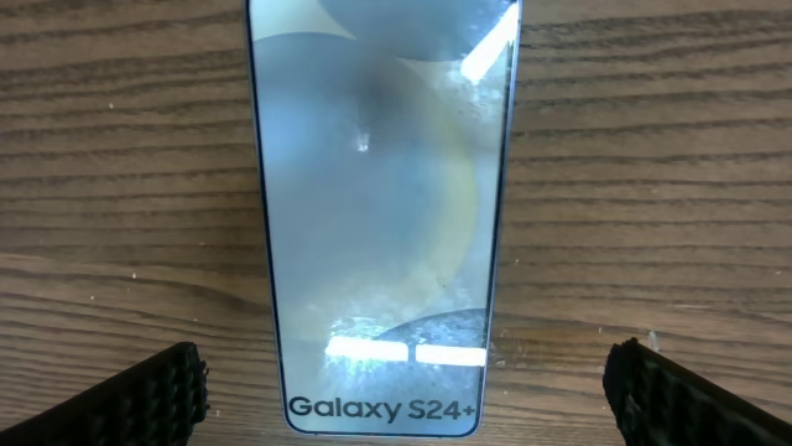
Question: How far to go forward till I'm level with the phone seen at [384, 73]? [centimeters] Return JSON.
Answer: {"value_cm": 4.9}

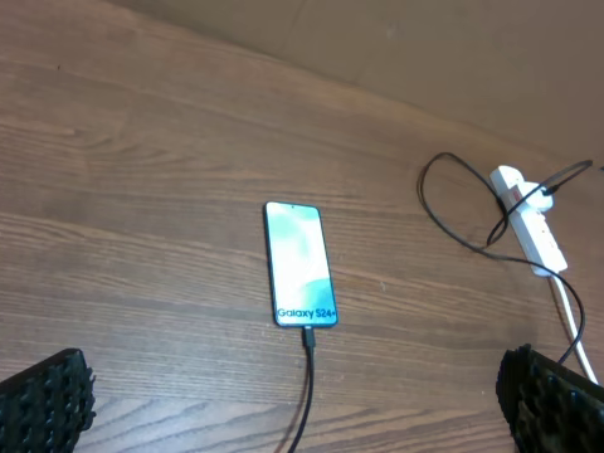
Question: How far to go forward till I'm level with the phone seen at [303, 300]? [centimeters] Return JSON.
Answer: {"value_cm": 30.5}

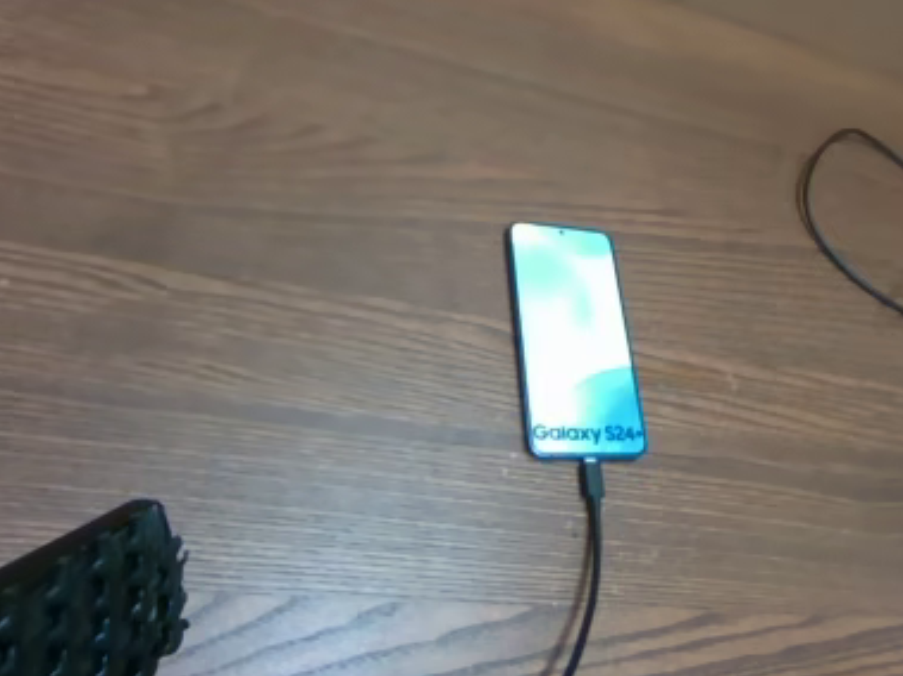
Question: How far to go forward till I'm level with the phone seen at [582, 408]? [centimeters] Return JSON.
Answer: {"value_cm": 30.5}

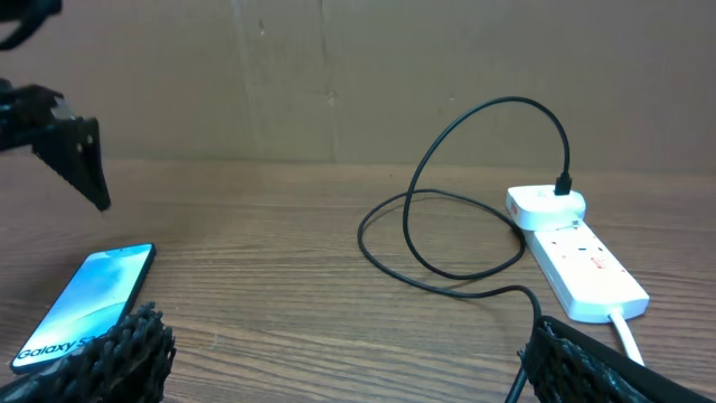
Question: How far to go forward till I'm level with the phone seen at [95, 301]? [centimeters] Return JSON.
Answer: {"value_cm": 20.4}

